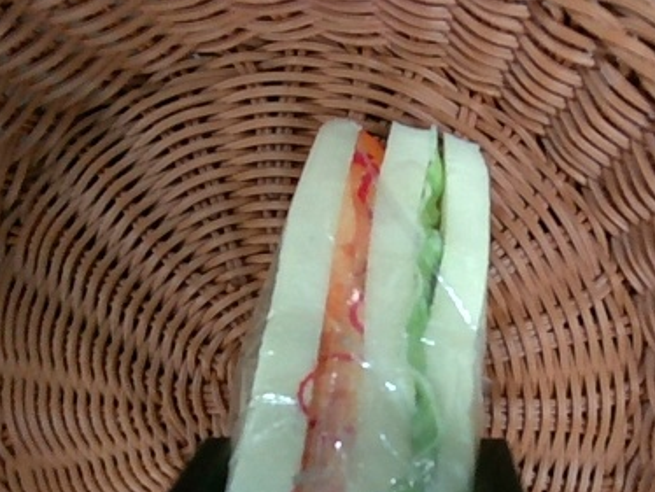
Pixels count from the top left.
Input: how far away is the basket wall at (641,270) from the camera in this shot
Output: 0.184 metres
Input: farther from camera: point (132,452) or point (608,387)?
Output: point (132,452)
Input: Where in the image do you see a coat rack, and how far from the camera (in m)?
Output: not in this picture
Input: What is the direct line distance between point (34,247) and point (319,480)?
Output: 0.145 metres
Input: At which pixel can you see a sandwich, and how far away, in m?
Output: (361,410), 0.142 metres
